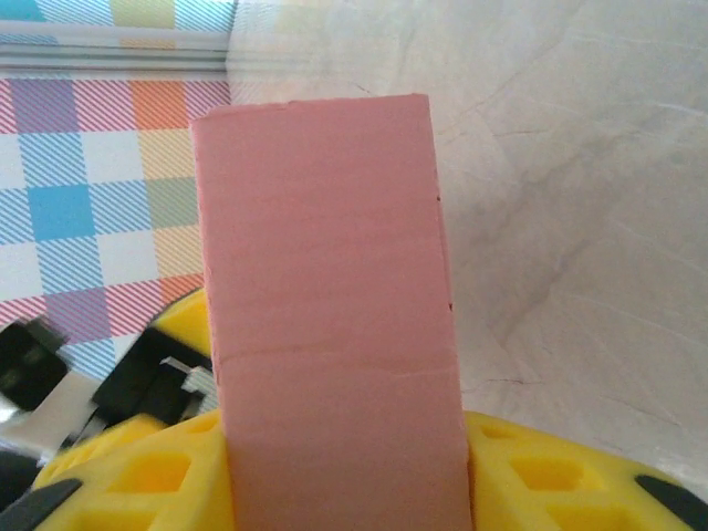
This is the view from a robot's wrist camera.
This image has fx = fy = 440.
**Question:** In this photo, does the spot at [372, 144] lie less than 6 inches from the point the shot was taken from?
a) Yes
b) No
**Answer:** a) Yes

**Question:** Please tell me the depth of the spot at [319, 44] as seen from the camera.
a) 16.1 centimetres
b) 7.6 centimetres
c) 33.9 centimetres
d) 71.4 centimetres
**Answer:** c) 33.9 centimetres

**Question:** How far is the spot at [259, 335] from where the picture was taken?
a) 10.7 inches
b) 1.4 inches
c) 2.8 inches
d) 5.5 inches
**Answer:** c) 2.8 inches

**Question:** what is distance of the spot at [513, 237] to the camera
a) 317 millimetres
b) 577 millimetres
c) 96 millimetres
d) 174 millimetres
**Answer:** d) 174 millimetres

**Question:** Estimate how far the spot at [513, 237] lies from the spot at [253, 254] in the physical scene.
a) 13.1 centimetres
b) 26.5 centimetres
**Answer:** a) 13.1 centimetres

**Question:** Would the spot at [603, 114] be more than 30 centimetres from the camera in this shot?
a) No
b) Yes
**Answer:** a) No

